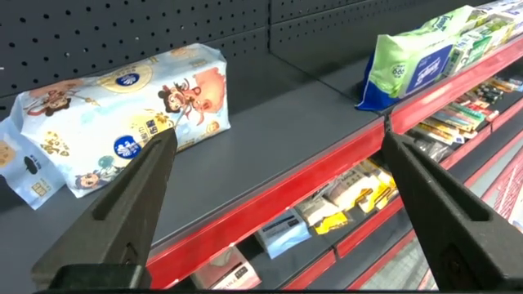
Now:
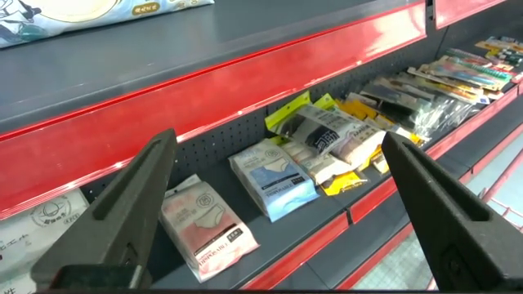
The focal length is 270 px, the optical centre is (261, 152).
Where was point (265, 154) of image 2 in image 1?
hidden
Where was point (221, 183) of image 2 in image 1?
hidden
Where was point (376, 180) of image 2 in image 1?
[360, 219]
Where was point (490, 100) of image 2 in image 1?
[465, 140]
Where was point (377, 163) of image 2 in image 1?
[361, 204]
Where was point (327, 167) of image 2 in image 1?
[318, 209]
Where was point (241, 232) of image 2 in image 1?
[246, 270]
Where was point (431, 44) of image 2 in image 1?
hidden
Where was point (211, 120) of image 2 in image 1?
[231, 240]
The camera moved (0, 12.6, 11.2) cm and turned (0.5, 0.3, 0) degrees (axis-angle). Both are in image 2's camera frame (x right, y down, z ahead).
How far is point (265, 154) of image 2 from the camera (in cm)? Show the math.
Same point in image 1: hidden, so can't triangulate
Depth by eye: about 62.8 cm
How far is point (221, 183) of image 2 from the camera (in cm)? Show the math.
Same point in image 1: hidden, so can't triangulate
Depth by eye: about 61.8 cm
